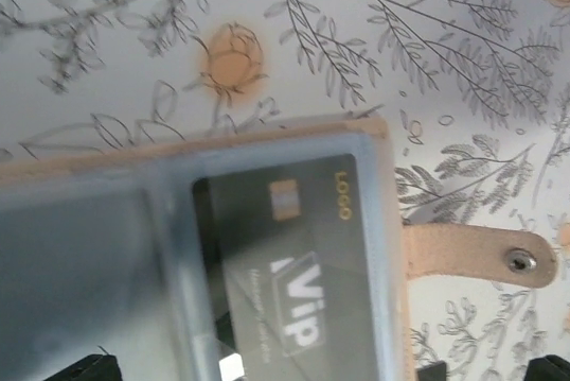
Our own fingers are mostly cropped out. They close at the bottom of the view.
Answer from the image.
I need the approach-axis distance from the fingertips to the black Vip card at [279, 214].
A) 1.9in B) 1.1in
A)
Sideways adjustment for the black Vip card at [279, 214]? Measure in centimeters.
Left 1.3cm.
